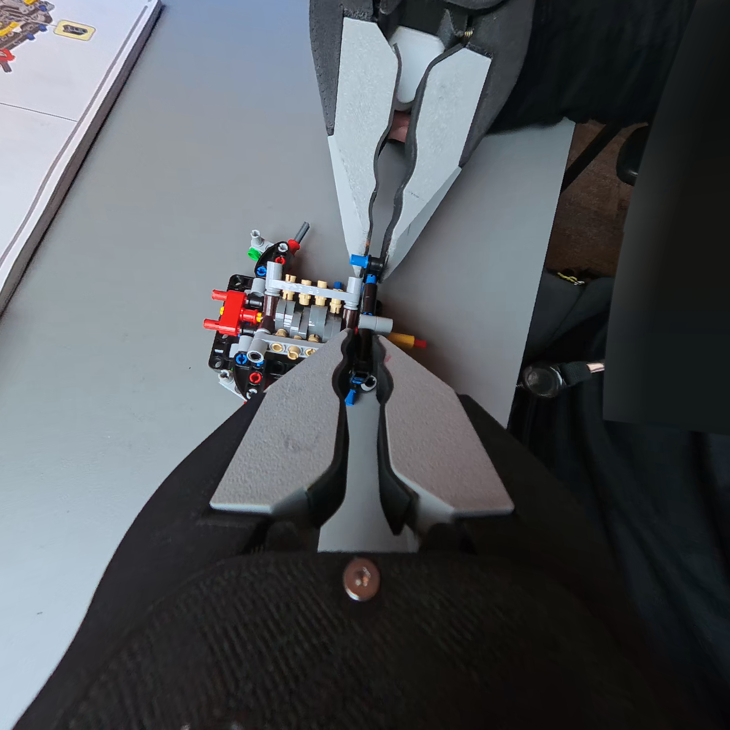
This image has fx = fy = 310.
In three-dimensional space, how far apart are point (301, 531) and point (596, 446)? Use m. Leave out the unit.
0.227

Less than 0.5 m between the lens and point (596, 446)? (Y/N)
Y.

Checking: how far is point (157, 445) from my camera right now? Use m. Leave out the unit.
0.154

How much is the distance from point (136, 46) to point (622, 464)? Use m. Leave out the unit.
0.438

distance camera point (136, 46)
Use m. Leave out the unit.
0.216

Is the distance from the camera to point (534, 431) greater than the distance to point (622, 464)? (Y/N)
Y.

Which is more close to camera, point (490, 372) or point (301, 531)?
point (301, 531)

